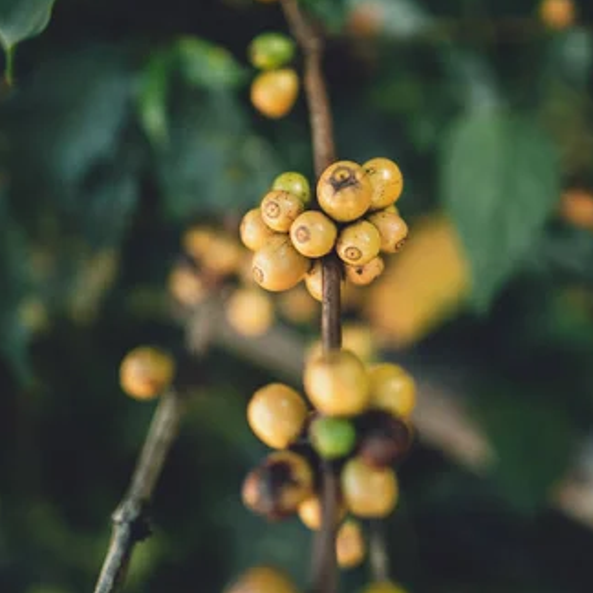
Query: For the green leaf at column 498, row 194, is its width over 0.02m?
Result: yes
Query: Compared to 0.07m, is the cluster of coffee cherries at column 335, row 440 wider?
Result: no
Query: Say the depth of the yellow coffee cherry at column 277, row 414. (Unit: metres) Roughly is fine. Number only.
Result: 0.19
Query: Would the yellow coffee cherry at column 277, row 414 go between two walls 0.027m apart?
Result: yes
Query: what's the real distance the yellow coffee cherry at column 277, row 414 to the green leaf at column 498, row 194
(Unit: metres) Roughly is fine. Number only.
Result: 0.15
